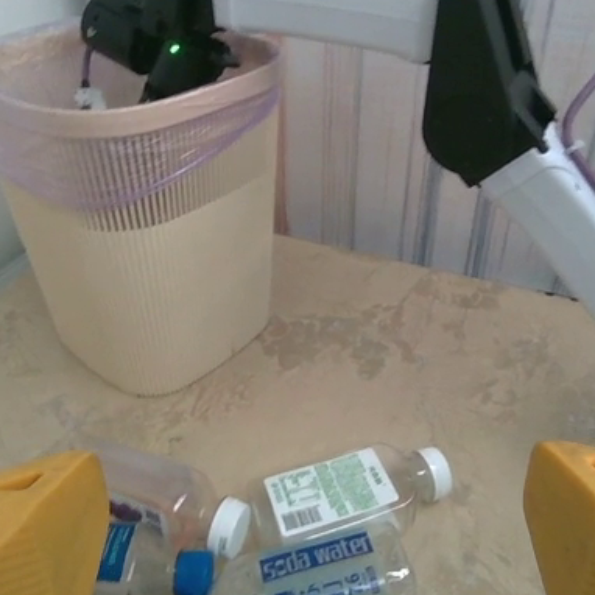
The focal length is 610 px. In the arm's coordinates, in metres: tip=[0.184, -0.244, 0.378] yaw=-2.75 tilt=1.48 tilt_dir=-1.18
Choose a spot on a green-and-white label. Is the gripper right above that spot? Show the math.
Green-and-white label: pixel (343, 478)
Going straight down, the gripper lands: below the picture
Offset right in the picture ≈ 0.022 m
Offset up in the picture ≈ 0.249 m
Picture right, in the arm's axes = (cos(yaw), sin(yaw)) = (cos(-2.75), sin(-2.75)) = (-0.924, -0.382)
Picture up, in the arm's axes = (-sin(yaw), cos(yaw)) = (0.382, -0.924)
Move = offset right × picture right + offset up × picture up = 0.022 × (-0.924, -0.382) + 0.249 × (0.382, -0.924) = (0.075, -0.238) m
Goal = tip + move = (0.184, -0.244) + (0.075, -0.238) = (0.259, -0.482) m
Distance to move = √(0.075² + (-0.238)²) = 0.250 m
Lined up (within 0.02 m)? 0.250 ≥ 0.02, so no
